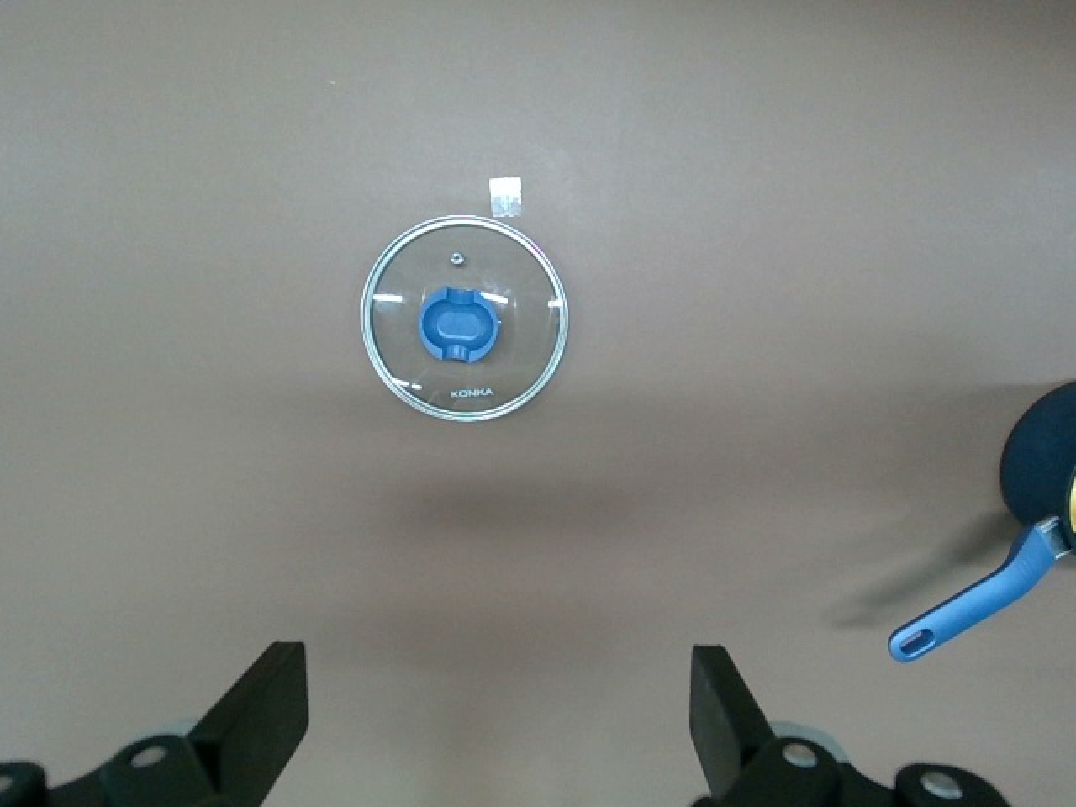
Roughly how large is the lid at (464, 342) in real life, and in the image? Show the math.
True size ~ 17.1 cm
Edges: (464, 216), (464, 421)
Size in pixels = 421 - 216 = 205 px
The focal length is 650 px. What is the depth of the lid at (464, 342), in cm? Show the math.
Depth = focal length * true size / size in pixels = 650 * 17.1 / 205 = 54.2 cm
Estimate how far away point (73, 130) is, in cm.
51.0
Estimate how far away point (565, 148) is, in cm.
52.5
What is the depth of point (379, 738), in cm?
62.9
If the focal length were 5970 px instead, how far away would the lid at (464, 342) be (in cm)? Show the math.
Depth = focal length * true size / size in pixels = 5970 * 17.1 / 205 = 498.0 cm
